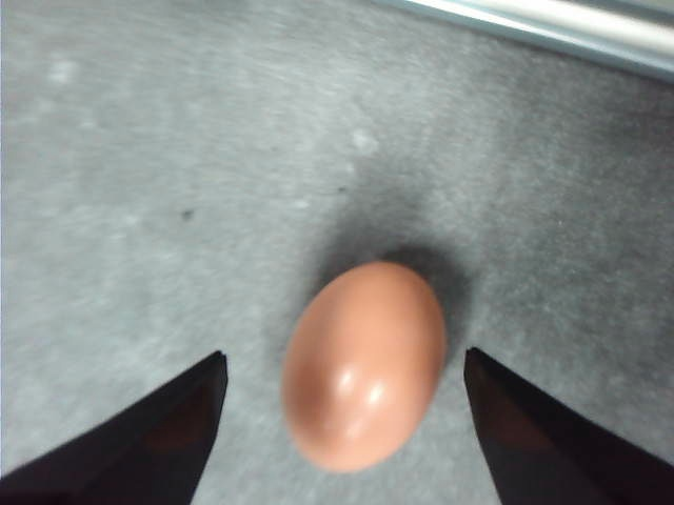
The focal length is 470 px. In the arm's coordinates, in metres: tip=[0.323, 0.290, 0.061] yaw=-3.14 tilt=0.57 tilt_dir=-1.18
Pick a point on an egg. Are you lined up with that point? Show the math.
Egg: pixel (363, 363)
Spot straight below the gripper: (349, 364)
Offset right in the picture ≈ 0.004 m
Offset up in the picture ≈ 0.000 m
Picture right, in the arm's axes = (cos(yaw), sin(yaw)) = (cos(-3.14), sin(-3.14)) = (-1.000, -0.002)
Picture up, in the arm's axes = (-sin(yaw), cos(yaw)) = (0.002, -1.000)
Move = offset right × picture right + offset up × picture up = 0.004 × (-1.000, -0.002) + 0.000 × (0.002, -1.000) = (-0.004, 0.000) m
Target = tip + move = (0.323, 0.290) + (-0.004, 0.000) = (0.319, 0.290) m
Length of the move = √((-0.004)² + 0.000²) = 0.004 m
Lined up (within 0.02 m)? 0.004 < 0.02, so yes
